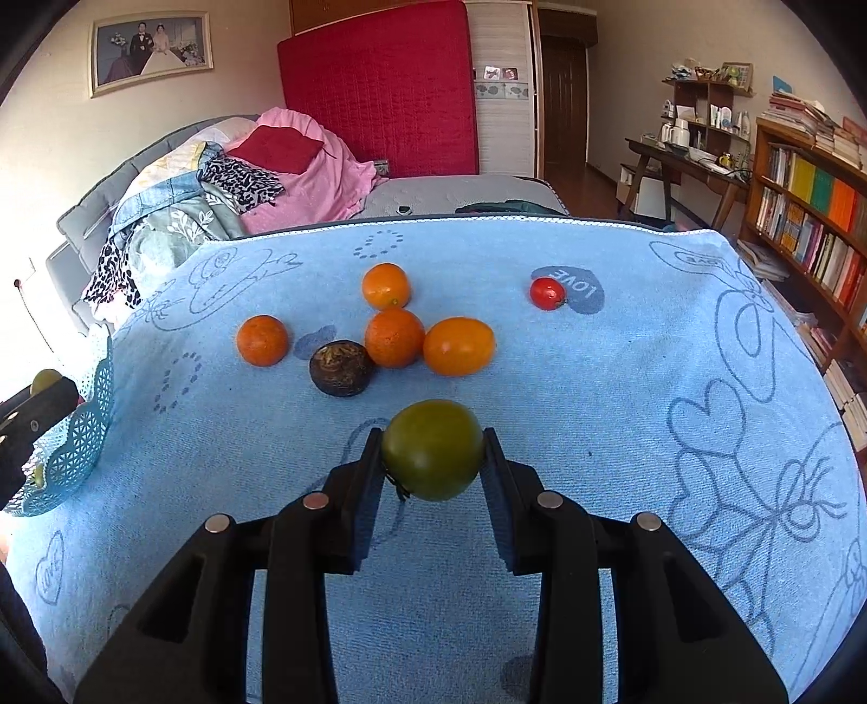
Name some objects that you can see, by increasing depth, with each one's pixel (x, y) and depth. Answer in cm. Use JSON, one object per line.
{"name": "orange fruit", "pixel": [454, 346], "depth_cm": 19.0}
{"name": "orange fruit", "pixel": [395, 337], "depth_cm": 19.4}
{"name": "dark brown round fruit", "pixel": [344, 367], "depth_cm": 19.6}
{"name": "orange fruit", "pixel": [262, 340], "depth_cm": 21.2}
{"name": "red cherry tomato", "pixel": [547, 293], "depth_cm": 23.2}
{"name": "orange fruit", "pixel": [385, 285], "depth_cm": 24.3}
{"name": "pink blanket", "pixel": [335, 186], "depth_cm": 145.7}

